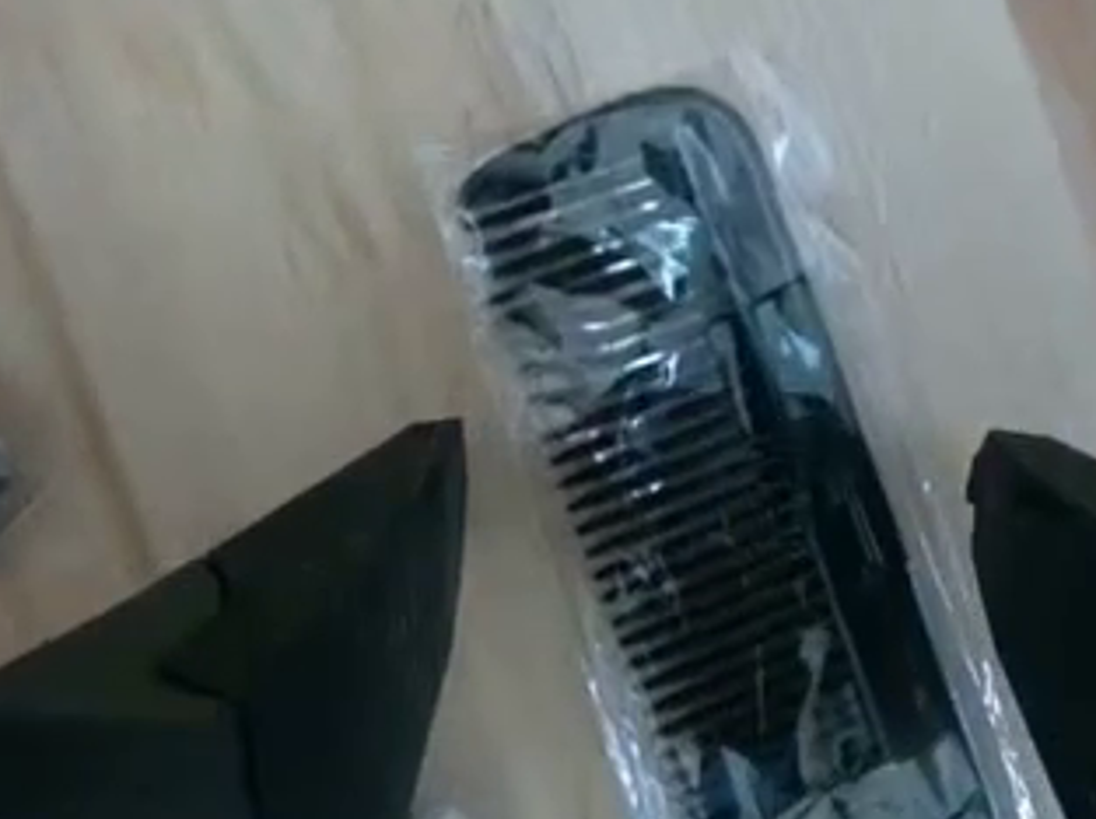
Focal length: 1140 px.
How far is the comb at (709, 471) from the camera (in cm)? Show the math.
Physical size ≈ 6.5 cm
Endpoints: (581, 119), (825, 790)
Size in the image = √((825 - 581)² + (790 - 119)²) = 714 px
Distance = focal length · physical size / size in the image = 1140 · 6.5 / 714 = 10.4 cm
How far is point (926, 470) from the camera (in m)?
0.11
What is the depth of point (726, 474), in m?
0.10
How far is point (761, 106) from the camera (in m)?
0.10
